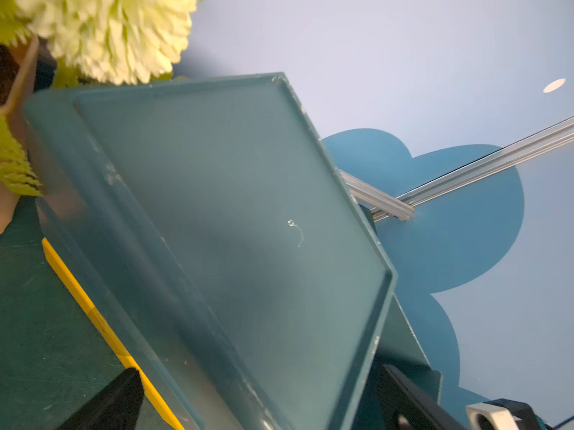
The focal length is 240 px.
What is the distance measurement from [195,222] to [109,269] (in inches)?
1.92

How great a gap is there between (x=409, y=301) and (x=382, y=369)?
0.748 meters

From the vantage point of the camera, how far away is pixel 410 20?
0.341 metres

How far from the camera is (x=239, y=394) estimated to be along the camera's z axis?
104 millimetres

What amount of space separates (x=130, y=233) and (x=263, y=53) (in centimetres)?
33.7

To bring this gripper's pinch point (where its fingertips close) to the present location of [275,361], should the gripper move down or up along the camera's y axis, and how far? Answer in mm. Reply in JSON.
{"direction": "down", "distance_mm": 20}

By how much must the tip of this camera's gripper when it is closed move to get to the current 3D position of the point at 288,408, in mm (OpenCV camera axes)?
(10, 40, 28)

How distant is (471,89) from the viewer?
1.506ft

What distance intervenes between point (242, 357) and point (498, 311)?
2.397 ft

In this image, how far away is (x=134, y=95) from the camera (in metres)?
0.110

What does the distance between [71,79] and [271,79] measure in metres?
0.137

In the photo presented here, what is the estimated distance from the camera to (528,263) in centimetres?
58.8

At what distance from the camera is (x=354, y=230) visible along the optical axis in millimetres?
220

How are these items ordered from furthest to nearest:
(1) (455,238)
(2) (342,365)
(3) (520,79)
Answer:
(1) (455,238) > (3) (520,79) > (2) (342,365)

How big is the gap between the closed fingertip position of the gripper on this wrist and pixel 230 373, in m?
0.022

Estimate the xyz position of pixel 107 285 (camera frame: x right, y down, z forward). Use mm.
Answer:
(-103, 38, 127)

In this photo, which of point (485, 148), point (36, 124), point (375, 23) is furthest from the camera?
point (485, 148)

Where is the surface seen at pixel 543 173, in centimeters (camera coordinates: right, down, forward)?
(55.3, -8.5, 58.6)

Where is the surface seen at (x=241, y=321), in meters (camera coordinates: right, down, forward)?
(-0.024, 0.051, 0.120)

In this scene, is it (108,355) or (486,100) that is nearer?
(108,355)

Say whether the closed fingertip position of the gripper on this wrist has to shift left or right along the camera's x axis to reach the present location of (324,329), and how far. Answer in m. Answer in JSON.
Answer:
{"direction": "right", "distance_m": 0.033}

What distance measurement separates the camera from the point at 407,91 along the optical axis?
44.5 centimetres

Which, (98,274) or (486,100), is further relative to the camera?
(486,100)

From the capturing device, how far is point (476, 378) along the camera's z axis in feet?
2.047

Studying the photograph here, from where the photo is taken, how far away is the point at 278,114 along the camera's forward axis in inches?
7.57

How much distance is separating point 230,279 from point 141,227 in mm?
50

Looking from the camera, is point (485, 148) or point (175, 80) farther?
point (485, 148)
